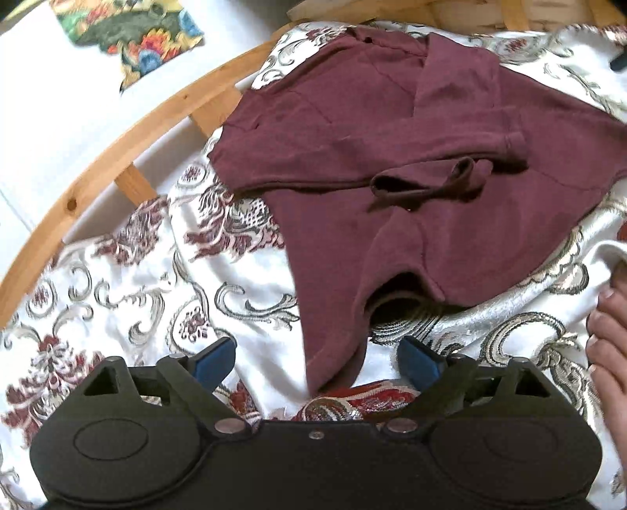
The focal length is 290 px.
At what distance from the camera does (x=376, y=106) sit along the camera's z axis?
0.322 m

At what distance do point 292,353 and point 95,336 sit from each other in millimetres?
296

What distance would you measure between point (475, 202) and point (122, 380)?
0.785 feet

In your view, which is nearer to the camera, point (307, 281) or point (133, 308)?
point (307, 281)

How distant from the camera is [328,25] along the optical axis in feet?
1.374

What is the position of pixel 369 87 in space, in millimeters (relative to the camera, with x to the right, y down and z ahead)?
(72, -248, 336)

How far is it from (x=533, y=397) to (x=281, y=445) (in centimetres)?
6.9

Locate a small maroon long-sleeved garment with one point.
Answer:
(392, 157)

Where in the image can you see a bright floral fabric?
(133,35)

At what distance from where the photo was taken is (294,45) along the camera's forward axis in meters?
0.431

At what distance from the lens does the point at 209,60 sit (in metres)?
0.514

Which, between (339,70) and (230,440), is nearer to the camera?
(230,440)

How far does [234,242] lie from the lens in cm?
30.0

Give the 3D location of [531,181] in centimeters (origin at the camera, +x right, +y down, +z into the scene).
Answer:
(18.3, -7.9, 19.4)

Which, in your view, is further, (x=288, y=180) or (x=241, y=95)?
(x=241, y=95)

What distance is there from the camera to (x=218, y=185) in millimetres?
380

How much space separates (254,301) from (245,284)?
2.2cm

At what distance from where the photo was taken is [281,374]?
0.193 metres

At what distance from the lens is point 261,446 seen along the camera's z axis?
5.5 centimetres
